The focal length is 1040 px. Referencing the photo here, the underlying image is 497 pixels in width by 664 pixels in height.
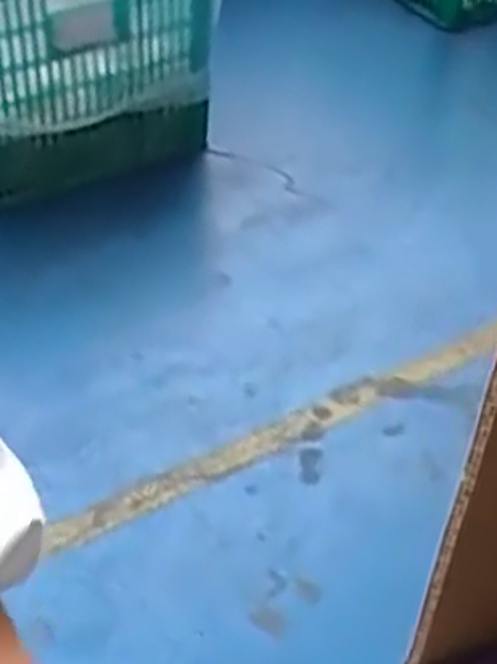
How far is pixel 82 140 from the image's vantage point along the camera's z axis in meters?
1.622

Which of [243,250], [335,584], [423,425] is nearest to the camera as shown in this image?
[335,584]

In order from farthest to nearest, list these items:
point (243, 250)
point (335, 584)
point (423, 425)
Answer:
point (243, 250) → point (423, 425) → point (335, 584)

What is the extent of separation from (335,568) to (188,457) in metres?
0.230

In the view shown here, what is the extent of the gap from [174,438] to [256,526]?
0.177 metres

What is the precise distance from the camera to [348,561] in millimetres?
1218

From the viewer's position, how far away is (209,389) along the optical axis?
138.2 centimetres

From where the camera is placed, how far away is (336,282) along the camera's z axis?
5.311ft

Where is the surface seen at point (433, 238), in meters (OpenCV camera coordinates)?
(0.303, -0.153, 1.701)

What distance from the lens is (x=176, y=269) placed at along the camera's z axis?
1.629m

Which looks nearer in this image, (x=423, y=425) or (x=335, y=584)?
(x=335, y=584)

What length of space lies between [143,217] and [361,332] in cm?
39.9

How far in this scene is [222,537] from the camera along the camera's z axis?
124.7 centimetres

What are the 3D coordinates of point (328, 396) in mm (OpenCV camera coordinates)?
(107, 85, 1403)

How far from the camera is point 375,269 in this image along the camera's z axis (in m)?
1.641

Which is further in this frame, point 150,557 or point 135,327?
point 135,327

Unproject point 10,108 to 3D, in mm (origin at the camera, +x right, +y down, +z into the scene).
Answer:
(-355, -333, 1516)

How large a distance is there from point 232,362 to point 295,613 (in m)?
0.358

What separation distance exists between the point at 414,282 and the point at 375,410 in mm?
329

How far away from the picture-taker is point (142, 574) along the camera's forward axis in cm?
121.3

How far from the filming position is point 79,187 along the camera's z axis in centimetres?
163.6

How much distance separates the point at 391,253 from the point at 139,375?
19.26 inches

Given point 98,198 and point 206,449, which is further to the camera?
point 98,198
